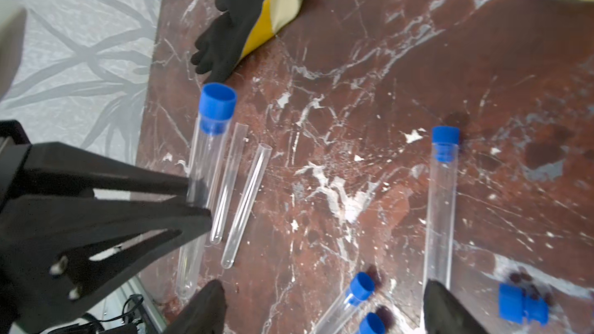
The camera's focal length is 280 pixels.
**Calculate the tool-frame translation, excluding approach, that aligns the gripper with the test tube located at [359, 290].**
0.027 m to the right, 0.097 m down

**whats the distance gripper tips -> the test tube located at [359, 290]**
About 0.123 m

